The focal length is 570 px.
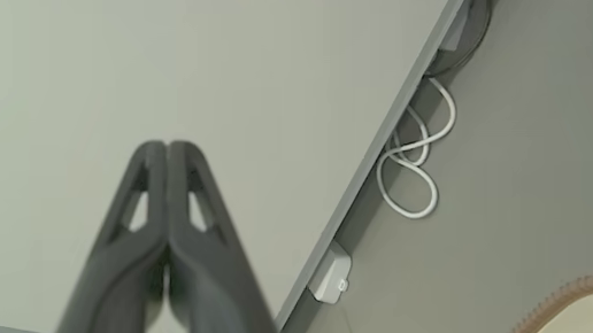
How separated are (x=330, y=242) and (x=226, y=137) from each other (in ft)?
0.887

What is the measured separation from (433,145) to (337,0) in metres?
0.271

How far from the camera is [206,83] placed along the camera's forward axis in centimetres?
75.6

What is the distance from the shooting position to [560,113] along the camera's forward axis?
27.43 inches

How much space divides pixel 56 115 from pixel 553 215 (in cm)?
61.1

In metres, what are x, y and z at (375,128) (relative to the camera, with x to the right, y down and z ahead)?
(0.109, -0.057, 0.862)

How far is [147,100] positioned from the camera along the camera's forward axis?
747 mm

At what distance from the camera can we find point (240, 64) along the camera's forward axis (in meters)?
0.754

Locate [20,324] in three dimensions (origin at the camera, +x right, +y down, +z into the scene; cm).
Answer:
(-47.5, 27.8, 91.4)

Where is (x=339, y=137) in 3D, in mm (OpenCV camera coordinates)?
(58, -43, 857)

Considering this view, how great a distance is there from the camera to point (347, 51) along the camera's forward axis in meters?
0.783

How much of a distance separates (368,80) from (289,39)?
13.5cm

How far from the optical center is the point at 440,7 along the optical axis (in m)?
0.781

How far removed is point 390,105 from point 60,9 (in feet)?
1.562

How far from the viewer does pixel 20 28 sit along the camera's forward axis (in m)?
0.646

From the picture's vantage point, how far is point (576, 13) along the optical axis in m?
0.700

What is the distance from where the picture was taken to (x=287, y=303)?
1.023 meters

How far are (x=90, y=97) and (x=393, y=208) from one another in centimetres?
50.0
